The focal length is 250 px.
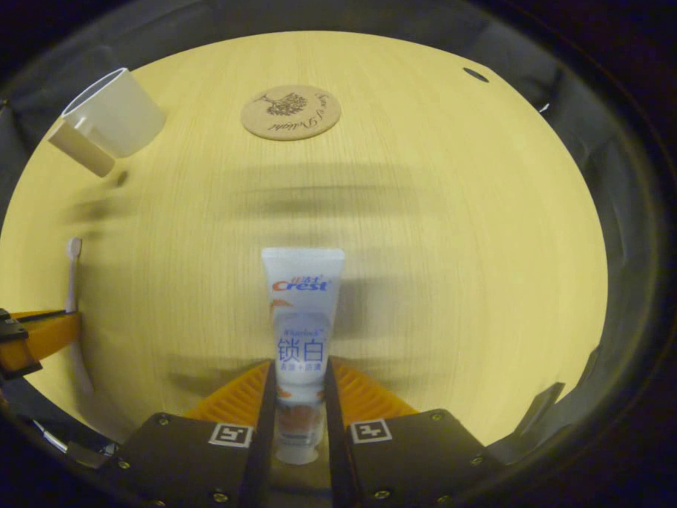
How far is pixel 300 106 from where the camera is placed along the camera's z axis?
173 millimetres

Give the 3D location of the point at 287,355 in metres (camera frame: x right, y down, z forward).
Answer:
(-0.024, 0.059, 0.110)

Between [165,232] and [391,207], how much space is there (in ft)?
0.536

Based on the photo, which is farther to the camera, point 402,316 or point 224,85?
point 224,85

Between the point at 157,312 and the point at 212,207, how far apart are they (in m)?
0.094

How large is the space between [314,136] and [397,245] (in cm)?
11.6

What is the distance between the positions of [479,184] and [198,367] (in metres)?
0.273

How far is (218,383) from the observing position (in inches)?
4.77

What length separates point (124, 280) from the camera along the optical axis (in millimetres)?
126

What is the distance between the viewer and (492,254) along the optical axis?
16.3cm

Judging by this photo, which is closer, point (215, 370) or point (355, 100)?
point (215, 370)

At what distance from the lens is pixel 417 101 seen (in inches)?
7.82

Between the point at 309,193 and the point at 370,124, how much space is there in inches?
3.90

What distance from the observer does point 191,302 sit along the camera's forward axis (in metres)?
0.131

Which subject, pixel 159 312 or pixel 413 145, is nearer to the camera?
pixel 159 312

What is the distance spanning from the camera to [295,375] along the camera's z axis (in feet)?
0.358

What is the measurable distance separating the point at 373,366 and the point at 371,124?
21.3 centimetres

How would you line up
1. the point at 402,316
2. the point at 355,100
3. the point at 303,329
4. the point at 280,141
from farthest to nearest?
1. the point at 355,100
2. the point at 280,141
3. the point at 402,316
4. the point at 303,329

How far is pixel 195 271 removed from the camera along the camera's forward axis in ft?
0.447

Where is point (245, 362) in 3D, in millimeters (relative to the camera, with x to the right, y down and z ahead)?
(-56, 78, 127)

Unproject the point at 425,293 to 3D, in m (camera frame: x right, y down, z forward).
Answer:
(0.058, 0.029, 0.150)

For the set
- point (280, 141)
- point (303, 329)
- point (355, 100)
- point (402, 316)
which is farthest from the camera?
point (355, 100)

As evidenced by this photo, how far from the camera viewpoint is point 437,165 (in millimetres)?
176
